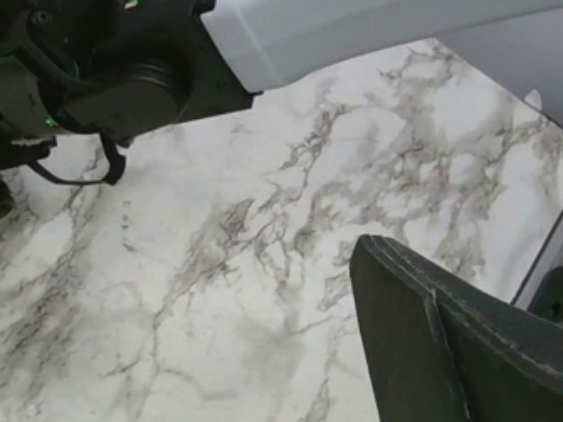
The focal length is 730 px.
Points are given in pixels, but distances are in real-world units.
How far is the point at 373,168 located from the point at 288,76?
0.344 meters

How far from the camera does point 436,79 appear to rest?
72.0 centimetres

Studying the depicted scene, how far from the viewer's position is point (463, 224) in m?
0.640

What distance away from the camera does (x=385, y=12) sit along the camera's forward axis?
278 millimetres

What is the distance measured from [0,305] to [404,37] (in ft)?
1.068

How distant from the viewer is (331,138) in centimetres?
64.0

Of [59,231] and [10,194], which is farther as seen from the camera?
[59,231]

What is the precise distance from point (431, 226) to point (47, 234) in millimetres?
313

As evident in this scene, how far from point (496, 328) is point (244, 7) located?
0.207m

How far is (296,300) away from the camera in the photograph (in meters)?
0.550

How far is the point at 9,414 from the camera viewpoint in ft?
1.446

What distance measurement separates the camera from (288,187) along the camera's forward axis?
23.55 inches

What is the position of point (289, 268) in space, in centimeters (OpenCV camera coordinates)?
(0.4, 4.2, 56.1)

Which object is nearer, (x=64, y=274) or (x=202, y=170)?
(x=64, y=274)

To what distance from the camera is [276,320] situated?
536 mm

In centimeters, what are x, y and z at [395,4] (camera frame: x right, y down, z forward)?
(4.2, -7.7, 27.4)

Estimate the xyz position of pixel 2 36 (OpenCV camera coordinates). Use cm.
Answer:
(-12.6, -7.9, 31.2)

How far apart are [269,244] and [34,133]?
0.806 feet

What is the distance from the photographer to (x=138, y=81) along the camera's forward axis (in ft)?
1.002

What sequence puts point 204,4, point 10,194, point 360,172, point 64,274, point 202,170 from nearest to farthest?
point 204,4 → point 10,194 → point 64,274 → point 202,170 → point 360,172

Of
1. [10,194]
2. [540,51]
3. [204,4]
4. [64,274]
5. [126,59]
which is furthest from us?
[540,51]

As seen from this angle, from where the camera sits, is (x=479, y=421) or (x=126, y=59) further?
(x=126, y=59)

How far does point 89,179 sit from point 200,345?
150 millimetres
